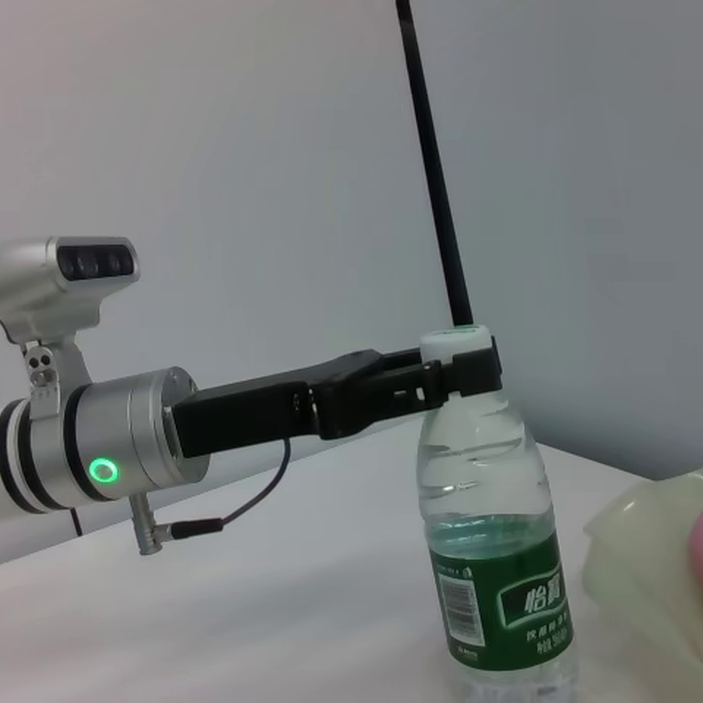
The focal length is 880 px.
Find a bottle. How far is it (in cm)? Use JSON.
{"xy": [486, 508], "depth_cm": 38.8}
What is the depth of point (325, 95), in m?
0.817
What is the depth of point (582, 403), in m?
0.760
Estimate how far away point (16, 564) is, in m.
0.724
